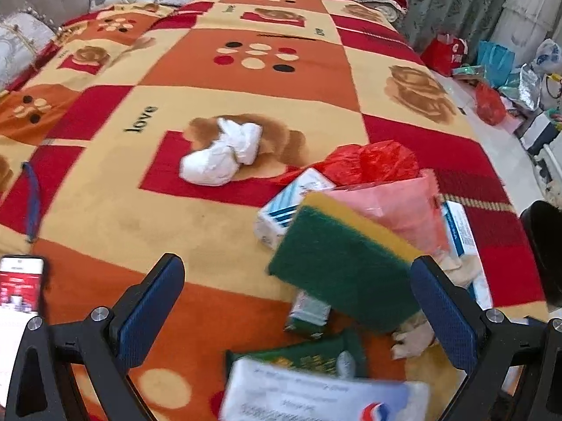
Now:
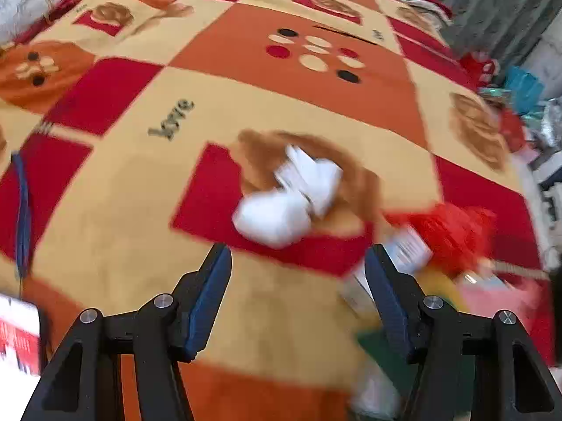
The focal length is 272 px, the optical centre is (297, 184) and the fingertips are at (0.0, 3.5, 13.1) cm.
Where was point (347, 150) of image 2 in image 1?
[276, 118]
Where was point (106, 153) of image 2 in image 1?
[94, 148]
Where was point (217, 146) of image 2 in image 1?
[174, 132]
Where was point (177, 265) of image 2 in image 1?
[144, 212]
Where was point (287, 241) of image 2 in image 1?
[218, 182]
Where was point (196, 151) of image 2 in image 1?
[159, 137]
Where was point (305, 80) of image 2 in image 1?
[245, 77]
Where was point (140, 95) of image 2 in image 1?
[117, 108]
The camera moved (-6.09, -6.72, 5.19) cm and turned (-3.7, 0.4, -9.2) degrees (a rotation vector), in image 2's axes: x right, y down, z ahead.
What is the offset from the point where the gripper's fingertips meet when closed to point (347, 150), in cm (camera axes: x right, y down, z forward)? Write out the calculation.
In image 1: (276, 118)
Lens distortion: small
Without the rotation = (276, 118) rotated by (3.7, -0.4, 9.2) degrees = (286, 96)
Shift in x = 286 - 347 = -61 px
Pixels from centre = 286 - 297 = -11 px
Depth = (focal length × move right - pixels from centre × move ahead) / shift = (272 × (-6.09) - (-11) × 5.19) / (-61) = (-1656.48 - (-57.09)) / (-61) = -1599.39 / (-61) = 26.2 cm
Right of the camera ≈ 4.9 cm
Down from the camera ≈ -3.4 cm
From the fingertips = (right, down, depth) - fingertips = (4.9, -3.4, 26.2) - (0.0, 3.5, 13.1) = (4.9, -6.9, 13.1) cm
Between the fingers? no
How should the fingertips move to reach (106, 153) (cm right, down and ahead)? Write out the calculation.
In image 1: (94, 148)
Lens distortion: too large to triangulate
Depth ≈ 19.2 cm
Right of the camera ≈ -16.6 cm
Down from the camera ≈ -2.8 cm
From the fingertips = (right, down, depth) - fingertips = (-16.6, -2.8, 19.2) - (0.0, 3.5, 13.1) = (-16.6, -6.3, 6.1) cm
Between the fingers? no
